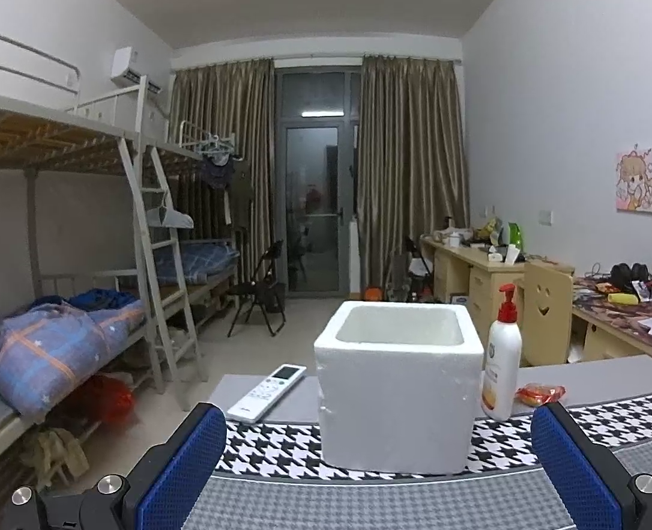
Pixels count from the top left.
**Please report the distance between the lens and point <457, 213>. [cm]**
Somewhere near 379.7 centimeters.

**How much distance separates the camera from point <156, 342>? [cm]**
Close to 200.6 centimeters.

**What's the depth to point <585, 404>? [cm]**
I'd estimate 45.5 centimeters.

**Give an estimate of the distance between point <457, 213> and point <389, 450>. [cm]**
Somewhere around 376.5 centimeters.

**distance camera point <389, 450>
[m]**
Estimated at 0.367 meters.

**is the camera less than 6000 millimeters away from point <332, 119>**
yes

